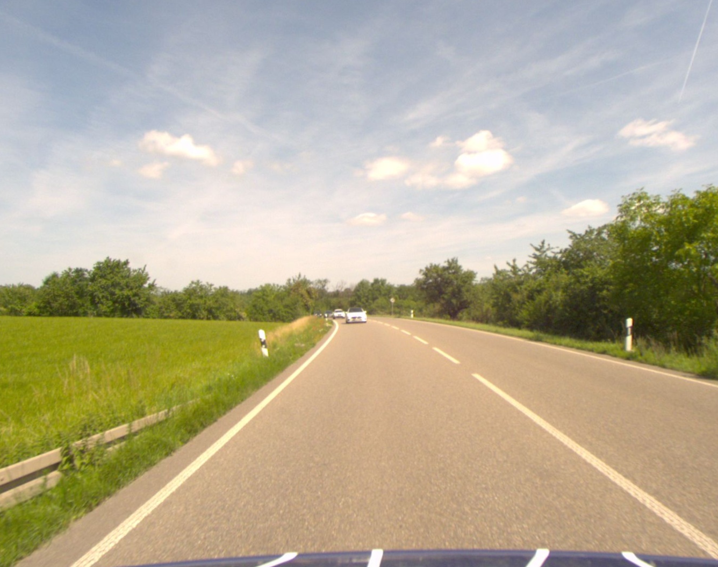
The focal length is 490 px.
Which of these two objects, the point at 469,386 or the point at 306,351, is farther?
the point at 306,351

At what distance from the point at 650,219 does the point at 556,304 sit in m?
10.3

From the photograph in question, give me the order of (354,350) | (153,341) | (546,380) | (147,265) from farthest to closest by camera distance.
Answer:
(147,265) → (153,341) → (354,350) → (546,380)

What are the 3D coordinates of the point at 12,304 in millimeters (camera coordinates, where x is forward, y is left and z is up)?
(67032, 45944, -2934)

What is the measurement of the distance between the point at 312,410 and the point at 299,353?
8.42 m

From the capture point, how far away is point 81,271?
234ft

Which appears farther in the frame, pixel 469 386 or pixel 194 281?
pixel 194 281

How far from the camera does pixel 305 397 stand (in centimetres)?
873

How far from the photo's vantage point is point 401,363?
12939 mm

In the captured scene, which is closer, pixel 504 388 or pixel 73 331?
pixel 504 388

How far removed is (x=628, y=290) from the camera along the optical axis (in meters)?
17.4

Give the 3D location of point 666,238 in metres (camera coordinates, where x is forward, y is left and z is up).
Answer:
(14.98, -9.62, 1.40)

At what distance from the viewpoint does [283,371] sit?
11.7 m

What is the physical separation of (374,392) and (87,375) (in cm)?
1403

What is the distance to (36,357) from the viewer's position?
22.4 meters

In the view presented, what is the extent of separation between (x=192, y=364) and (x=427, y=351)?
1182 cm

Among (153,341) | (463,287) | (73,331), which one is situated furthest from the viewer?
(463,287)

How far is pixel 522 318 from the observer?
91.1 feet

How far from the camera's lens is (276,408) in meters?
8.03

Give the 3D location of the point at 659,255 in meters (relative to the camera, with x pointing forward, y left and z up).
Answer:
(15.74, -9.89, 0.91)

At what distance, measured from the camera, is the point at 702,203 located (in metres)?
15.3

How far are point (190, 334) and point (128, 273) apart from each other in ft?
138

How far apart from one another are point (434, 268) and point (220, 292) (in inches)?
1489
